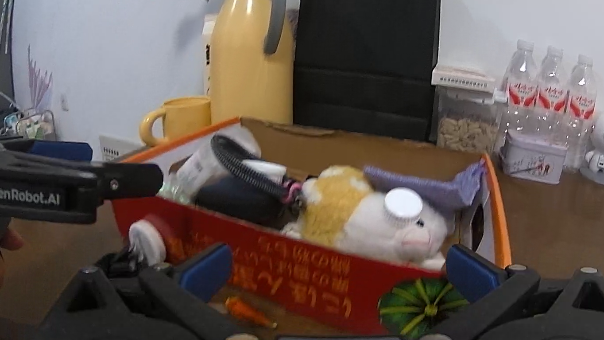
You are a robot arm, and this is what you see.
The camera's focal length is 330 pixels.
(1) how wide the white cap is? I need it in cm. Tell me briefly.
Solution: About 3 centimeters, judging by the image.
(2) How far is the white cap @ [403, 204] located from the ribbed black hose @ [247, 172]? I need it in cm. Tell me briefly.
Solution: approx 12 centimeters
(3) Tell me which of the black paper bag and the purple cloth is more distant from the lens. Tell me briefly.
Solution: The black paper bag is the more distant one.
